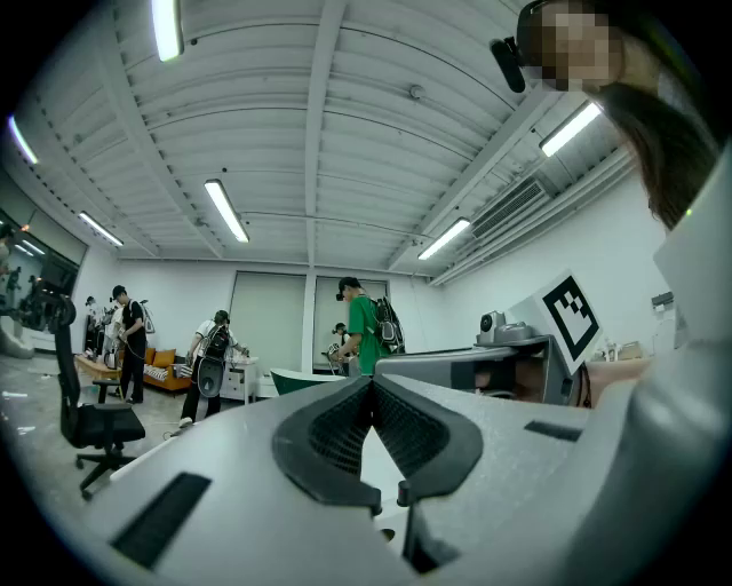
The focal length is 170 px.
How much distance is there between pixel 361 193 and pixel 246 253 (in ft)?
8.906

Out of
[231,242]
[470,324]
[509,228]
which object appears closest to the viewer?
[509,228]

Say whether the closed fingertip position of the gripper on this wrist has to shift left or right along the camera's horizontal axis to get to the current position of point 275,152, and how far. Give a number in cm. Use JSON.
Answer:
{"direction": "left", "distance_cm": 97.7}

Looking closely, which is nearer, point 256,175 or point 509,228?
point 256,175

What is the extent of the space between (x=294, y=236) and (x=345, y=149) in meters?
1.835

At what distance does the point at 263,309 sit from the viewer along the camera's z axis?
3230 millimetres

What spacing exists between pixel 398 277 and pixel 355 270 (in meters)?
1.080

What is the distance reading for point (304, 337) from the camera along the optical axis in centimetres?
319.7

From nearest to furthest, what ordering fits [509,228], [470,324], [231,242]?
[509,228] → [231,242] → [470,324]

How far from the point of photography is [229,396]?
2.058 metres

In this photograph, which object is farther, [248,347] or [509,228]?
[248,347]

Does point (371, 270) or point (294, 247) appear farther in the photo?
point (371, 270)

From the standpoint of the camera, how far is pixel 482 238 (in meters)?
2.712

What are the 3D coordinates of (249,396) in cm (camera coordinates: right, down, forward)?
(-210.8, 187.2, 246.4)

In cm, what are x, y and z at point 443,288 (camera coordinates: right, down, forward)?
(201.7, -8.7, 439.8)

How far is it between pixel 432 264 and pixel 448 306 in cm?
112.2

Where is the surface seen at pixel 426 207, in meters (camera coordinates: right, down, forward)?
(0.855, -1.242, 2.317)

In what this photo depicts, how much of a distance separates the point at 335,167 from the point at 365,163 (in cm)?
33.7

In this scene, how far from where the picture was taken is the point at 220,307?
290.6cm

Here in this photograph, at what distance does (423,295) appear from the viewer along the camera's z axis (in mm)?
4191

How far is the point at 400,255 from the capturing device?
10.586 ft

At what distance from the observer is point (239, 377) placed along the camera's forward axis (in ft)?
7.073

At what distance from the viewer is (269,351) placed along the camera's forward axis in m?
3.021

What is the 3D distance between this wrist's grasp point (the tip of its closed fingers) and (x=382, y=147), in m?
2.056

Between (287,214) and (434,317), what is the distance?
147.28 inches

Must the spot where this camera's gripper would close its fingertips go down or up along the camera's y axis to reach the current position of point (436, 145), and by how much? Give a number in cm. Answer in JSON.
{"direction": "up", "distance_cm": 157.6}

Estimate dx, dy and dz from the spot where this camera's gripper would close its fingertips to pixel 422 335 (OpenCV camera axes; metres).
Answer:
(1.262, 0.959, 3.721)
